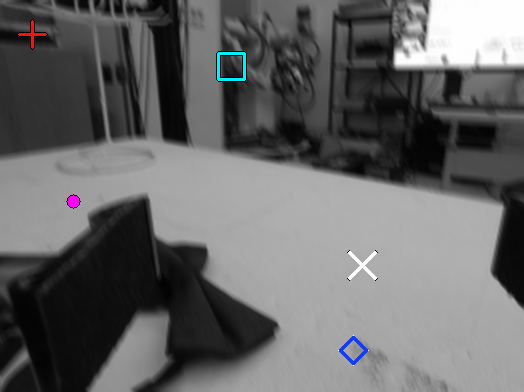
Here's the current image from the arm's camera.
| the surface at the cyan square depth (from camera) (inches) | 112.5 |
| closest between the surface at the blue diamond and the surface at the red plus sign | surface at the blue diamond |
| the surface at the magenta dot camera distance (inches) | 15.5 |
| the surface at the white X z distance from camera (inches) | 10.1 |
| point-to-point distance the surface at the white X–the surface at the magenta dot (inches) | 12.2 |
